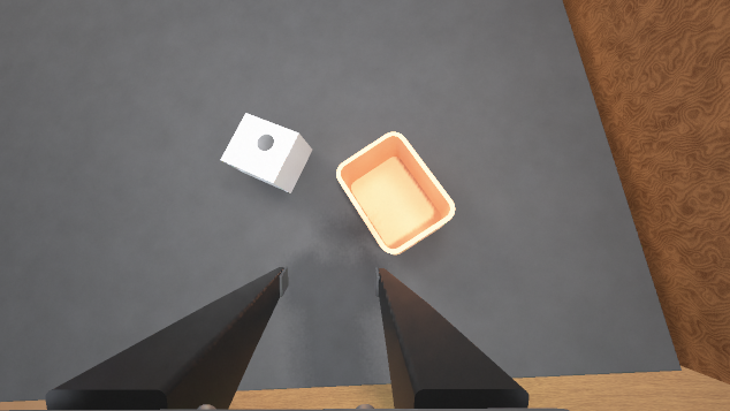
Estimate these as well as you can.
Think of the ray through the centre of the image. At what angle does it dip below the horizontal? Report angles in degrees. roughly 77°
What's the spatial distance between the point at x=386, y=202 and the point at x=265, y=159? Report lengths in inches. roughly 7.1 inches
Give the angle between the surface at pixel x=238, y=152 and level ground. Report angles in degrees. roughly 0°
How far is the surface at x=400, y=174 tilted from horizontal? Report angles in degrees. roughly 0°
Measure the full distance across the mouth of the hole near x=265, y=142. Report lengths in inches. roughly 1.0 inches
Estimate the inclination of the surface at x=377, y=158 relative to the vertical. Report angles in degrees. roughly 1°
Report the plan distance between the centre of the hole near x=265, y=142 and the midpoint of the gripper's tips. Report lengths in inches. roughly 8.8 inches
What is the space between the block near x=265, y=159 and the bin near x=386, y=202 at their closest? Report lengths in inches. roughly 3.1 inches
